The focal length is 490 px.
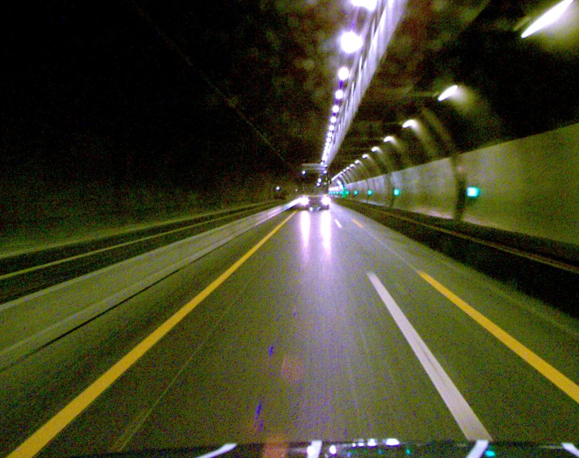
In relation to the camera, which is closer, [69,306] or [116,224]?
[69,306]

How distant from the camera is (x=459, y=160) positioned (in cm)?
2188

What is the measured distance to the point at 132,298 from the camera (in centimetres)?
762

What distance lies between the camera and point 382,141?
117ft

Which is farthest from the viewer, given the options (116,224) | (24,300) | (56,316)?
(116,224)

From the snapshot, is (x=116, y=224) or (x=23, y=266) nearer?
(x=23, y=266)

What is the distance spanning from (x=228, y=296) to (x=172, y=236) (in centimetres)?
1233

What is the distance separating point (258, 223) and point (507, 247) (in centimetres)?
1269

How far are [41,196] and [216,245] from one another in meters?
8.76

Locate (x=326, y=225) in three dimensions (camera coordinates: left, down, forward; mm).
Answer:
(-1765, -196, 23296)

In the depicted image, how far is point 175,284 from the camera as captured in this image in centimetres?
931

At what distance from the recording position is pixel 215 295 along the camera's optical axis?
8.15 m

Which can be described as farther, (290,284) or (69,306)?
(290,284)

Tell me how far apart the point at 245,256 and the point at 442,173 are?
1547 centimetres

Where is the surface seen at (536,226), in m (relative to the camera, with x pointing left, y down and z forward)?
(-7.32, -0.09, 14.15)

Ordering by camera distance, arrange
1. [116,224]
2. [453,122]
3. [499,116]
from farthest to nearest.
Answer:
[116,224]
[453,122]
[499,116]

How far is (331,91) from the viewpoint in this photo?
96.4ft

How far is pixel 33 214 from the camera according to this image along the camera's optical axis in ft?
59.6

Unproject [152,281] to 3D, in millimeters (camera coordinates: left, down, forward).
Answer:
(2344, 889, 8687)

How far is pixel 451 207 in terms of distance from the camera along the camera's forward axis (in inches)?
924

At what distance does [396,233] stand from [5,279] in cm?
1228

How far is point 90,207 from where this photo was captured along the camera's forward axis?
22570mm

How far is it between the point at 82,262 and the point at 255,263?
471 centimetres
